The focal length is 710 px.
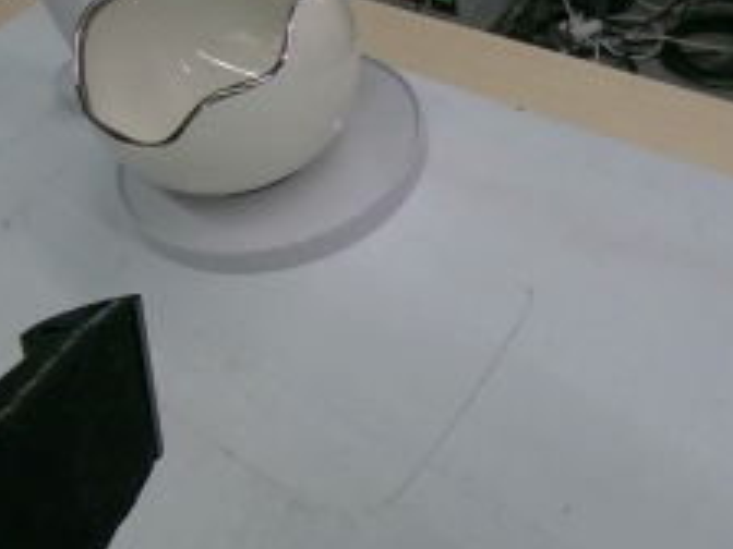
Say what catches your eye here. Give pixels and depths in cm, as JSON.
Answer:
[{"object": "white stand", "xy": [361, 181], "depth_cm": 35.7}, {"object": "white egg-shaped bowl", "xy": [214, 57], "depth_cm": 39.3}]

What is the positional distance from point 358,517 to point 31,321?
0.194 meters

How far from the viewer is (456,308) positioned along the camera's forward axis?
31.4 centimetres

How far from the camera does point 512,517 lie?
251 mm

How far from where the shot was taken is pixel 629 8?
154.4 centimetres

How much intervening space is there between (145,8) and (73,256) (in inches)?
5.21

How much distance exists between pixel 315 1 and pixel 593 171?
0.518ft

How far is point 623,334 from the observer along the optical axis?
291 millimetres

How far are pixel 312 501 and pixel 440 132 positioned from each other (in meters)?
0.215

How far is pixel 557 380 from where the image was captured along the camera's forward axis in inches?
11.11

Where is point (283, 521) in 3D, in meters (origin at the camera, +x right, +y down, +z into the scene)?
(-0.031, 0.093, 0.267)

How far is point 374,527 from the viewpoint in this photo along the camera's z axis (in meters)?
0.258

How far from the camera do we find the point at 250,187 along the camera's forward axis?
0.338 metres

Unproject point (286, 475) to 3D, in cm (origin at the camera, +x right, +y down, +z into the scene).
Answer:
(-3.1, 7.9, 27.8)

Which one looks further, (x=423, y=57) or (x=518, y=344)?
(x=423, y=57)

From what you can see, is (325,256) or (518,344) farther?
(325,256)

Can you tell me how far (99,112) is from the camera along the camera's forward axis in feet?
1.119
